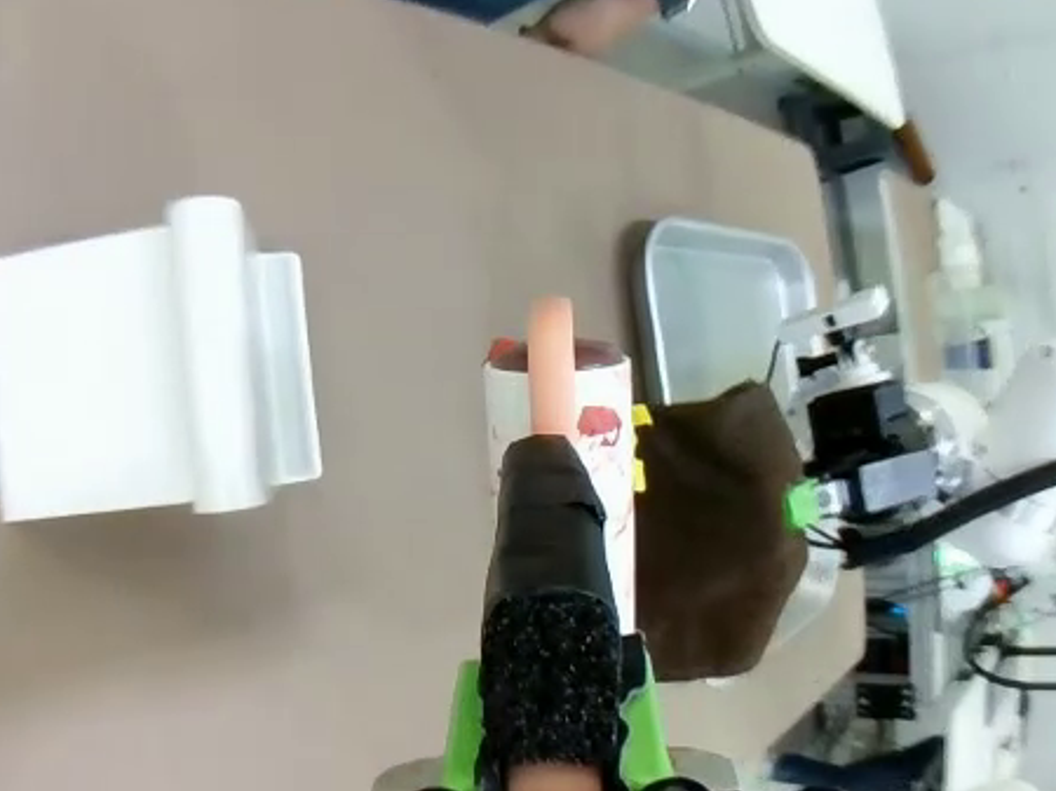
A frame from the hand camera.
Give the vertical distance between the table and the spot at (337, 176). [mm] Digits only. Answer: 0
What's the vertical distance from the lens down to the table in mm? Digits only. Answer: 342
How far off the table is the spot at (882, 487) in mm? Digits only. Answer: 180
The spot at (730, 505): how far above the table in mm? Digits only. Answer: 128
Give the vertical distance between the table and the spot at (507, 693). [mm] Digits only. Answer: 256
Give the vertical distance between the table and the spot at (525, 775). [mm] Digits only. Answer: 261
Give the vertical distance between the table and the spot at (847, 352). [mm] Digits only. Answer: 143
